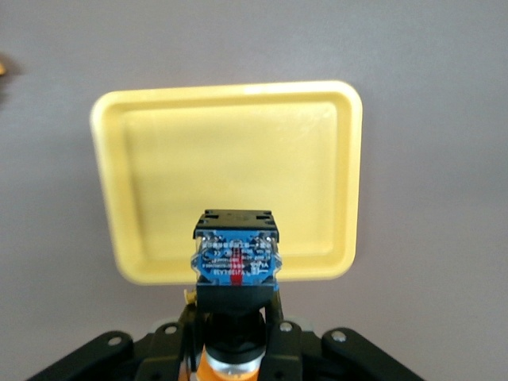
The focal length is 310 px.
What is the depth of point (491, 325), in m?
0.478
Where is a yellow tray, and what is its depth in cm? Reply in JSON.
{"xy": [182, 152], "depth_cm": 41.4}
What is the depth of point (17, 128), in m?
0.409
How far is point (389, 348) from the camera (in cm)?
49.5
